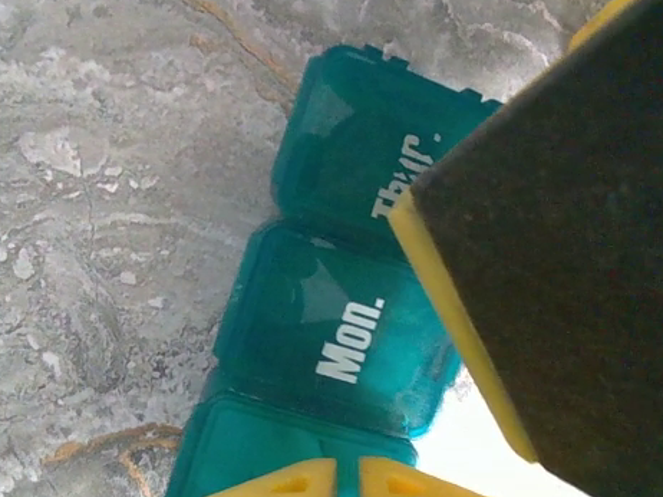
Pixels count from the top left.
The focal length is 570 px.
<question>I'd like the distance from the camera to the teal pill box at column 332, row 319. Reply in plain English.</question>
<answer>The range from the camera to the teal pill box at column 332, row 319 is 0.094 m.</answer>
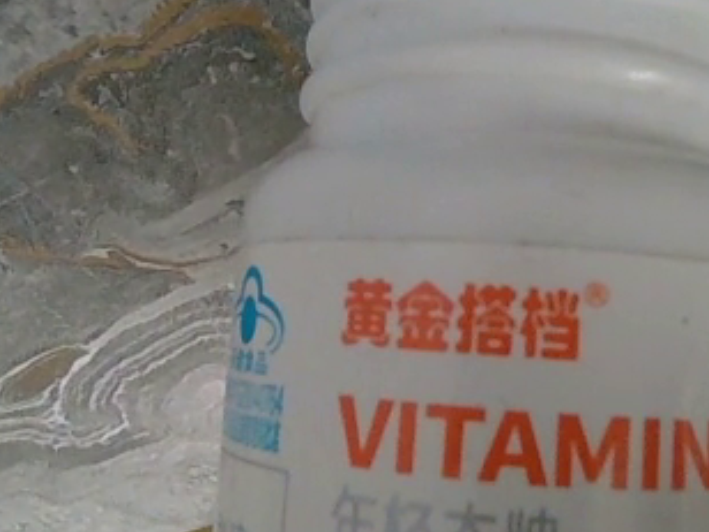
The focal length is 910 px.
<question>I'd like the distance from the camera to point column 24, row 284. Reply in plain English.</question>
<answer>The range from the camera to point column 24, row 284 is 0.137 m.</answer>
